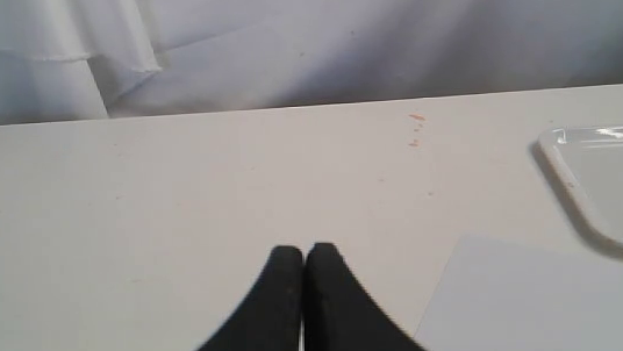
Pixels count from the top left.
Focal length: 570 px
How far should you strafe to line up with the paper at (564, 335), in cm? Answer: right: 16.1 cm
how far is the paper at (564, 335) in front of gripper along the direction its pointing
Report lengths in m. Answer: 0.194 m
